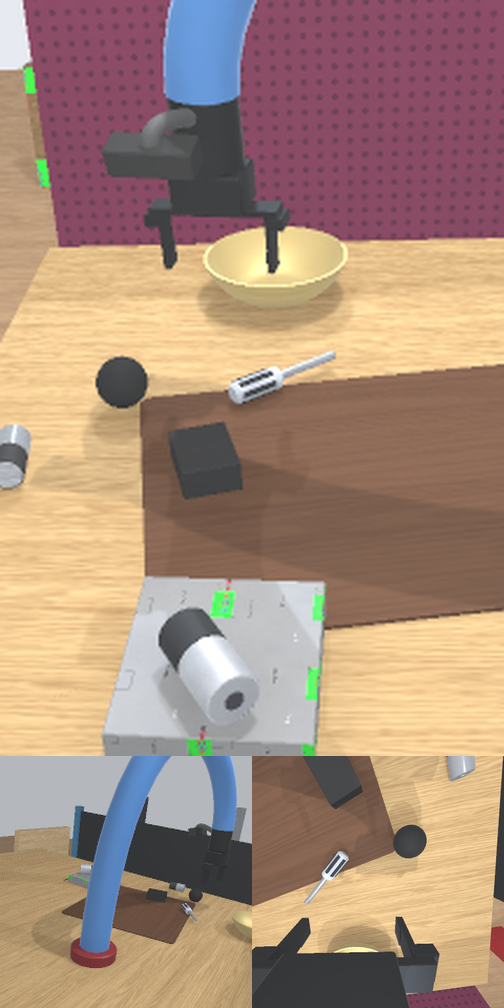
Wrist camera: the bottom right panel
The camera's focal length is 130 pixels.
Operator: delta depth the screwdriver seen at (x=329, y=872) vs the ball seen at (x=410, y=841) (millimetres)? Answer in JSON.
Robot: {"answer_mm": 30}
Operator: Which is further into the scene, the block seen at (x=334, y=778) or the point at (x=276, y=812)? Answer in JSON.
Robot: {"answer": "point at (x=276, y=812)"}
Operator: Guess how far the point at (x=337, y=902) is from the lens. I need it in millimetres. Answer in JSON.
Robot: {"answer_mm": 228}
Operator: What's nearer the camera in this picture, the point at (x=458, y=896) or the point at (x=253, y=836)? Answer in JSON.
Robot: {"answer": "point at (x=253, y=836)"}
Operator: The ball seen at (x=410, y=841) and the point at (x=276, y=812): distance (millimetres)? Answer in JSON.
Robot: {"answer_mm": 188}
Operator: How far does the point at (x=407, y=806) lie from the point of view of this shot (millimetres)? Answer in JSON.
Robot: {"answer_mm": 188}
